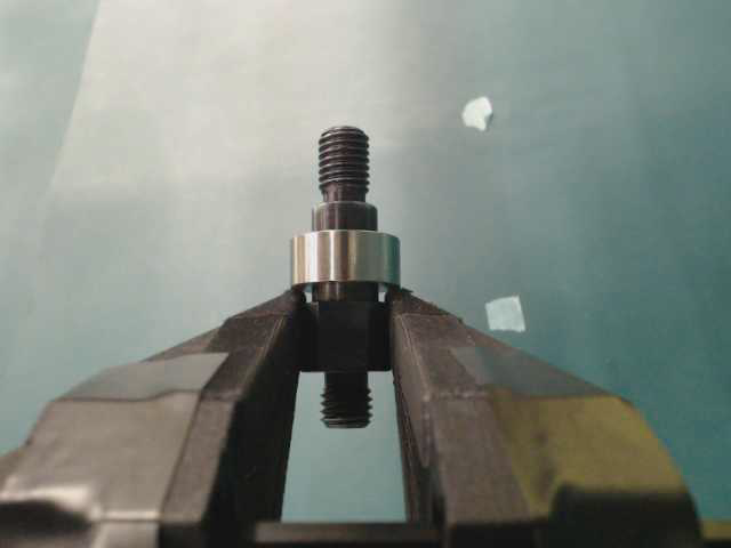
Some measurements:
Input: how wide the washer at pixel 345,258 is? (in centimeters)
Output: 1 centimeter
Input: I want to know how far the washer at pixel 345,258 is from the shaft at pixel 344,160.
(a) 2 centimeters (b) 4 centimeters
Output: a
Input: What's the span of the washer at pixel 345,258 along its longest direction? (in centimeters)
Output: 2 centimeters
